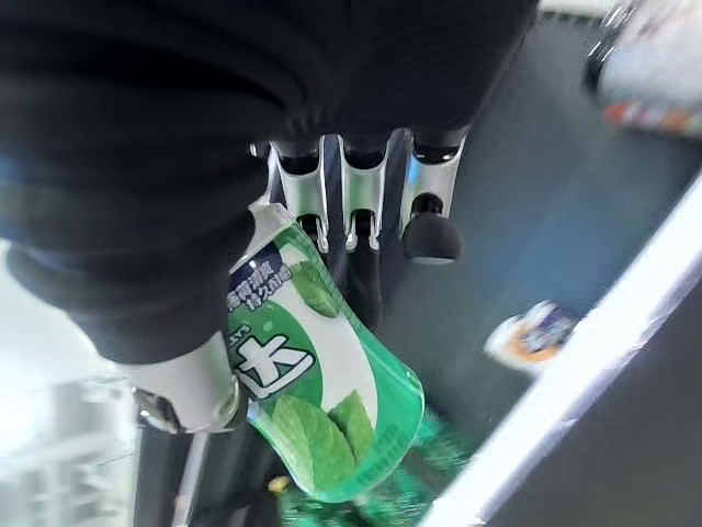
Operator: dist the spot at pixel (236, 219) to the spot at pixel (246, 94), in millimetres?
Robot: 24 millimetres
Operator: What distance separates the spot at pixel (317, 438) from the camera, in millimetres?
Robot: 126 millimetres
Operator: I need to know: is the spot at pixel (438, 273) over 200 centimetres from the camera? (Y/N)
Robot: N
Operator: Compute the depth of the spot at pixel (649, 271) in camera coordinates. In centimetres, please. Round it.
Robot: 32 centimetres
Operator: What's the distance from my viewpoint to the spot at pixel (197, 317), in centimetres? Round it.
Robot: 7 centimetres
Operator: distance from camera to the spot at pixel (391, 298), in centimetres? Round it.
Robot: 74 centimetres
